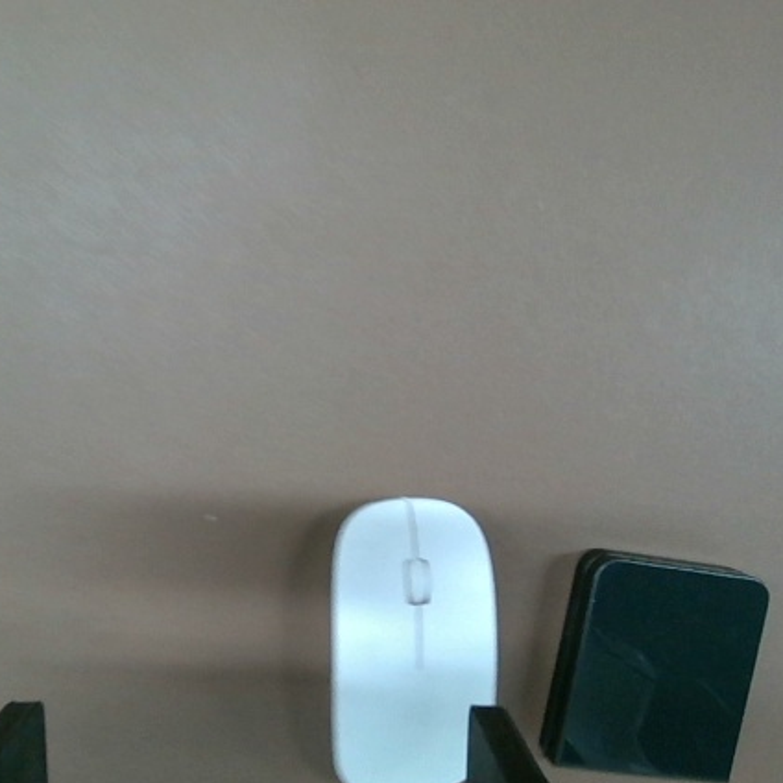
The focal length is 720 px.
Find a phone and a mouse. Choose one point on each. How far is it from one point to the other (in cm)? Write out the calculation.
Phone: at (656, 665), depth ≈ 27.6 cm
Mouse: at (412, 639), depth ≈ 25.2 cm
Difference across the image ≈ 10.0 cm
Depth difference = 27.6 - 25.2 = 2.4 cm
Distance = sqrt(difference across the image^2 + depth difference^2) = sqrt(10.0^2 + 2.4^2) = 10.3 cm
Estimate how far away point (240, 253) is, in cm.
24.7
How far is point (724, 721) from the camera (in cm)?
28.3
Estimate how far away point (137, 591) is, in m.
0.258
